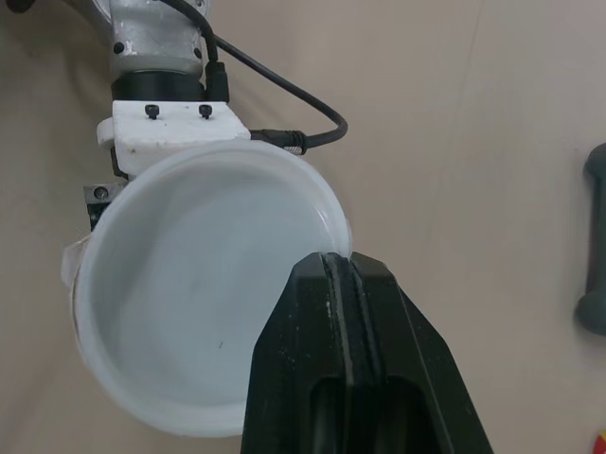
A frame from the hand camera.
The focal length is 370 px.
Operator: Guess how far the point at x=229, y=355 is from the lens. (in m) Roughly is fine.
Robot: Roughly 0.10m
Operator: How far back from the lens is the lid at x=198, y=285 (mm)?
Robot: Roughly 102mm
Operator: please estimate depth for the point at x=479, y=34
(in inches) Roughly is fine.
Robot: Roughly 16in
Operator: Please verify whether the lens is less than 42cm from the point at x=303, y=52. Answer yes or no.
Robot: Yes
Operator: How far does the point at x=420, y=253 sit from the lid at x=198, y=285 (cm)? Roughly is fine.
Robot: Roughly 26cm
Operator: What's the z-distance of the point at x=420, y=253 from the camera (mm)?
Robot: Roughly 323mm
